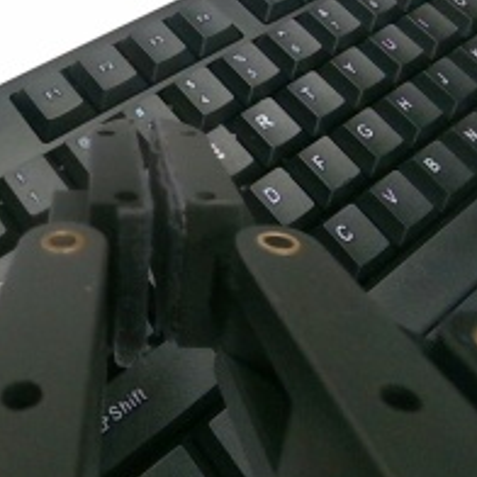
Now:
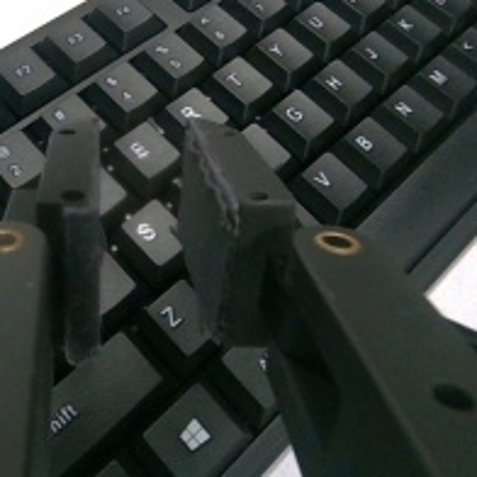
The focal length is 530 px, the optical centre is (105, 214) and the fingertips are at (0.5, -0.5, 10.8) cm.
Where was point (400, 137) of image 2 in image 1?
[467, 162]
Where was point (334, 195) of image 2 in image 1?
[401, 213]
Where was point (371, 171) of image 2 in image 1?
[437, 192]
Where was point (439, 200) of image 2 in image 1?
out of view
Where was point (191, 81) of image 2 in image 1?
[265, 91]
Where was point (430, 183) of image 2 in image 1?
out of view
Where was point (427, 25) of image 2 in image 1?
out of view
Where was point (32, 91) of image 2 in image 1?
[115, 86]
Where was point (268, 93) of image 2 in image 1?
[341, 109]
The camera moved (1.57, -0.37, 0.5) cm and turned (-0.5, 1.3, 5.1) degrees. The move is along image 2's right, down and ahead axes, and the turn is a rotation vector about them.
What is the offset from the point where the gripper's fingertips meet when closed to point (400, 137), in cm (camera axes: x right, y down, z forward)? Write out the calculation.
Match in image 1: (467, 162)
Lens distortion: small
With the camera's turn undone = (467, 162) rotated by (0.5, -1.3, -5.1) degrees = (444, 127)
Shift in x = 444 - 400 = 44 px
Pixels from centre = 444 - 105 = 339 px
Depth = (focal length * move right - pixels from centre * move ahead) / shift = (530 * 1.57 - 339 * 0.5) / 44 = (832.1 - 169.5) / 44 = 662.6 / 44 = 15.1 cm
Right of the camera = (x - centre x) * depth / focal length = (400 - 105) * 15.1 / 530 = 8.4 cm
Down from the camera = (y - centre y) * depth / focal length = (137 - 214) * 15.1 / 530 = -2.2 cm
Offset = (right, down, depth) - fingertips = (8.4, -2.2, 15.1) - (0.5, -0.5, 10.8) = (7.9, -1.7, 4.3) cm
Is that point where the fingertips would close? no
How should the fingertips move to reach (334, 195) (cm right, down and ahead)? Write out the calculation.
Match in image 1: (401, 213)
Lens distortion: small
With the camera's turn undone = (401, 213) rotated by (0.5, -1.3, -5.1) degrees = (384, 183)
Shift in x = 384 - 334 = 50 px
Pixels from centre = 384 - 105 = 279 px
Depth = (focal length * move right - pixels from centre * move ahead) / shift = (530 * 1.57 - 279 * 0.5) / 50 = (832.1 - 139.5) / 50 = 692.6 / 50 = 13.9 cm
Right of the camera = (x - centre x) * depth / focal length = (334 - 105) * 13.9 / 530 = 6.0 cm
Down from the camera = (y - centre y) * depth / focal length = (195 - 214) * 13.9 / 530 = -0.5 cm
Offset = (right, down, depth) - fingertips = (6.0, -0.5, 13.9) - (0.5, -0.5, 10.8) = (5.5, 0.0, 3.1) cm
Is that point where the fingertips would close? no
